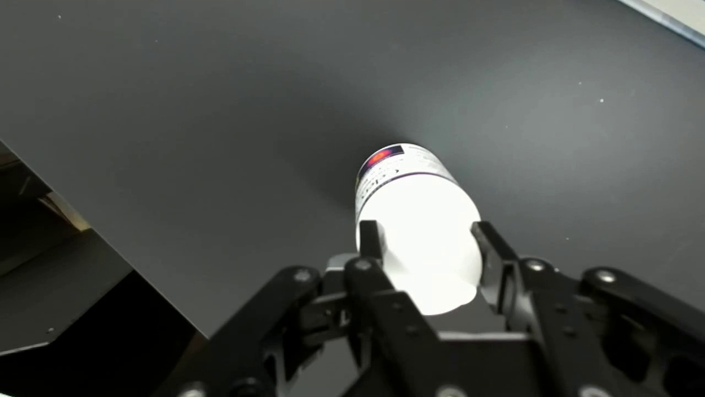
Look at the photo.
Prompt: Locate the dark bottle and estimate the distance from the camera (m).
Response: not visible

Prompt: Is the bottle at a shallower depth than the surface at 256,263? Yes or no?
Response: yes

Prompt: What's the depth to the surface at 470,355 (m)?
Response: 0.090

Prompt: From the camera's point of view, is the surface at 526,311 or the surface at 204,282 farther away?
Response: surface at 204,282

